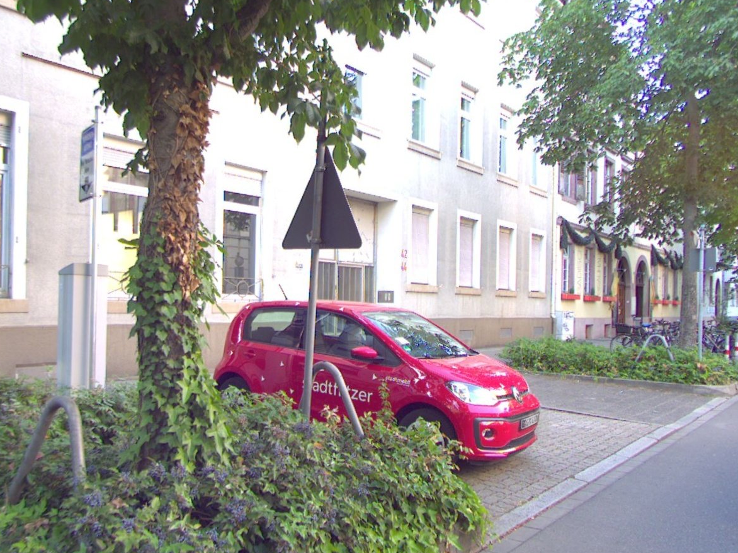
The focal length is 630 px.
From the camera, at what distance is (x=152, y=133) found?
3.19 m

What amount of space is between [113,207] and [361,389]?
510 inches

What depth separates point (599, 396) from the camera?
34.6 feet

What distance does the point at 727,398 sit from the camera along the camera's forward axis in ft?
37.0

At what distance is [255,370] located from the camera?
265 inches

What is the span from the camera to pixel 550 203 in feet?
76.0

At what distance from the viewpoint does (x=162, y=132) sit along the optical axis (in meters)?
3.17

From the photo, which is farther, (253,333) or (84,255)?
(84,255)

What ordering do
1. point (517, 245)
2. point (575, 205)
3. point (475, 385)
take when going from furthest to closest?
point (575, 205), point (517, 245), point (475, 385)

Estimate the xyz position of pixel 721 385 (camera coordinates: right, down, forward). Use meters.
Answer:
(6.11, 1.86, 11.84)

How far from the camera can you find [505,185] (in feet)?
66.5

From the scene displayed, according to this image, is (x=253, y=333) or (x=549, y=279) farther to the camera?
(x=549, y=279)

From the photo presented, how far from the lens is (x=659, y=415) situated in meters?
9.15

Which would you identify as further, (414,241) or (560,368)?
(414,241)

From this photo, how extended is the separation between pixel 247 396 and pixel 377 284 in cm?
909

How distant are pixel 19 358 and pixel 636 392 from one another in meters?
9.80

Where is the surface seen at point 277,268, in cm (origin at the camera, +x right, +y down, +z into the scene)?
(-180, -16, 1205)

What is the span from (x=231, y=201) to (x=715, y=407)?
9.66 meters

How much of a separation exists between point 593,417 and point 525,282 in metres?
12.9

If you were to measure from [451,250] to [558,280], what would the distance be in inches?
296

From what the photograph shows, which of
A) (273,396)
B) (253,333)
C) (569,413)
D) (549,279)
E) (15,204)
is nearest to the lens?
(273,396)

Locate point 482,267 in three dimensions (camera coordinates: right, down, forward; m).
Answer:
(3.23, -0.26, 18.91)

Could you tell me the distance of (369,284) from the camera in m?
15.5
